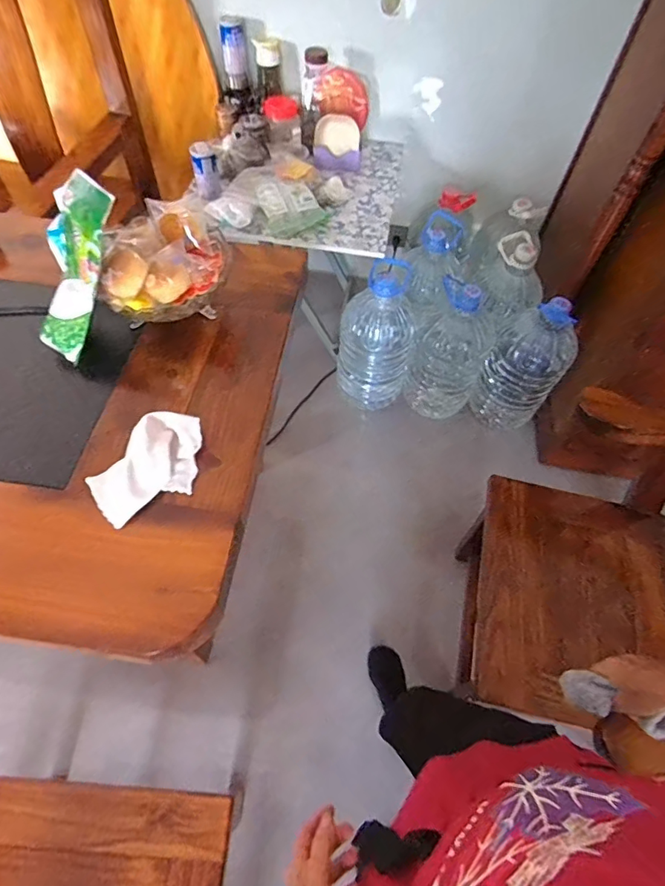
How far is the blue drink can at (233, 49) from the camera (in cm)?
137.0
